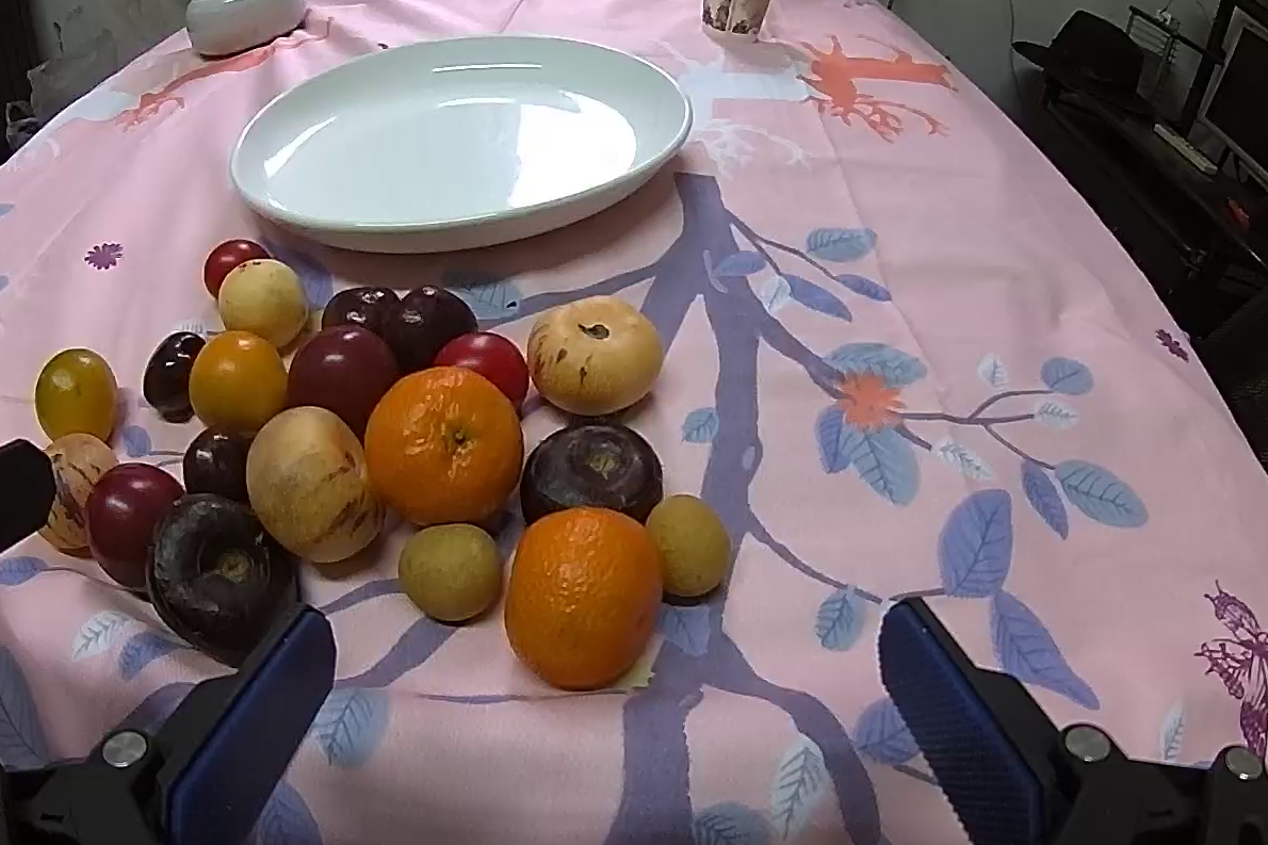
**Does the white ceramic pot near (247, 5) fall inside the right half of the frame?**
no

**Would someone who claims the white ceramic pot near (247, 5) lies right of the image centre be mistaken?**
yes

